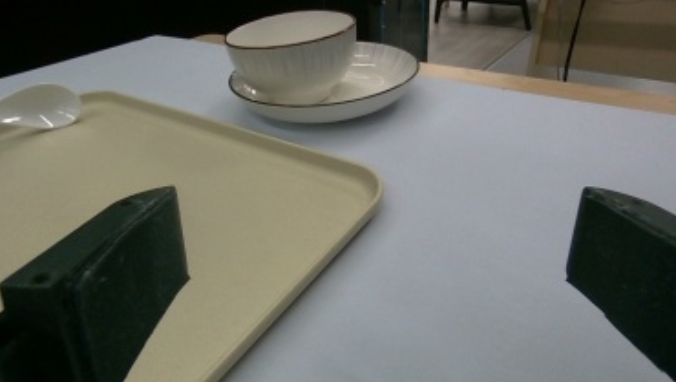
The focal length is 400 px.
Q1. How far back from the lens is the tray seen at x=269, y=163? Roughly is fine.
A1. Approx. 30 cm.

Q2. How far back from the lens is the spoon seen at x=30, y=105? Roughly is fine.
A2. Approx. 38 cm.

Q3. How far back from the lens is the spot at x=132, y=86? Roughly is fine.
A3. Approx. 49 cm.

